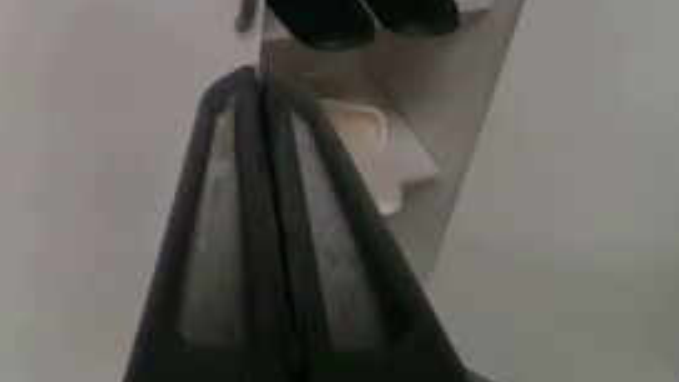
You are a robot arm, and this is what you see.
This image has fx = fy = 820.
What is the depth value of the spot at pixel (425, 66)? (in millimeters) I'd estimate 836 mm.
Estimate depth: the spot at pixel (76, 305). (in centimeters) Approximately 65.3 cm.
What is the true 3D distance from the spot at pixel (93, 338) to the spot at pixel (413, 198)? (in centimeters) It comes to 37.5 cm.
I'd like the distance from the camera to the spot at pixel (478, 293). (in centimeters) 85.5 cm.
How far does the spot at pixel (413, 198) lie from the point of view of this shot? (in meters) 0.903 m, roughly.
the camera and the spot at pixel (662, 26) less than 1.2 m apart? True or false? true
